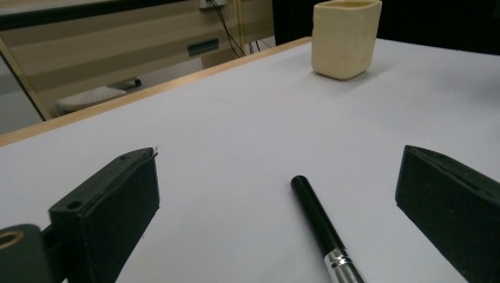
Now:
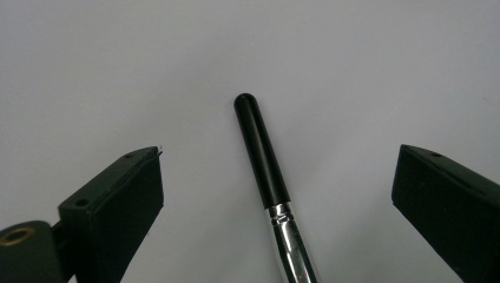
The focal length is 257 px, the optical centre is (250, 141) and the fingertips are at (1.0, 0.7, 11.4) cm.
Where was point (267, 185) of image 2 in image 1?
[323, 235]
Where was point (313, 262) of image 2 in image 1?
out of view
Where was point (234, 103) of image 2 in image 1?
[290, 182]
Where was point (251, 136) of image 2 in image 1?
[307, 201]
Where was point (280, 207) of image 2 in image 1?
[337, 252]
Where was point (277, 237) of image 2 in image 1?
[339, 277]
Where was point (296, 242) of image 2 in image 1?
[356, 279]
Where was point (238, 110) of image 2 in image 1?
[294, 186]
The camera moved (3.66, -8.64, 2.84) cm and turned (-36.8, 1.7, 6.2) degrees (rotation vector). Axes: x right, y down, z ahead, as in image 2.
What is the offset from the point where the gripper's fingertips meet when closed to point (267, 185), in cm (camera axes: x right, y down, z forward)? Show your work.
Match in image 1: (323, 235)
Lens distortion: small
Corrected for the turn = (323, 235) rotated by (36.8, -1.7, -6.2) degrees = (314, 56)
Disparity in y = 56 - 185 = -129 px
Pixels from centre = 56 - 141 = -85 px
Depth = (focal length × move down - pixels from centre × move ahead) / disparity = (257 × (-8.64) - (-85) × 2.84) / (-129) = (-2220.48 - (-241.4)) / (-129) = -1979.08 / (-129) = 15.3 cm
Right of the camera = (x - centre x) × depth / focal length = (267 - 250) × 15.3 / 257 = 1.0 cm
Down from the camera = (y - centre y) × depth / focal length = (185 - 141) × 15.3 / 257 = 2.6 cm
From the fingertips = (right, down, depth) - fingertips = (1.0, 2.6, 15.3) - (1.0, 0.7, 11.4) = (0.0, 1.9, 3.9) cm
Between the fingers? no
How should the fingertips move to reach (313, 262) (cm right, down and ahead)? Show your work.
Match in image 1: out of view, so can't triangulate
Depth ≈ 14.4 cm
Right of the camera = (x - centre x) × depth / focal length = (313 - 250) × 14.4 / 257 = 3.5 cm
Down from the camera = (y - centre y) × depth / focal length = (262 - 141) × 14.4 / 257 = 6.8 cm
From the fingertips = (right, down, depth) - fingertips = (3.5, 6.8, 14.4) - (1.0, 0.7, 11.4) = (2.5, 6.1, 3.0) cm
Between the fingers? no
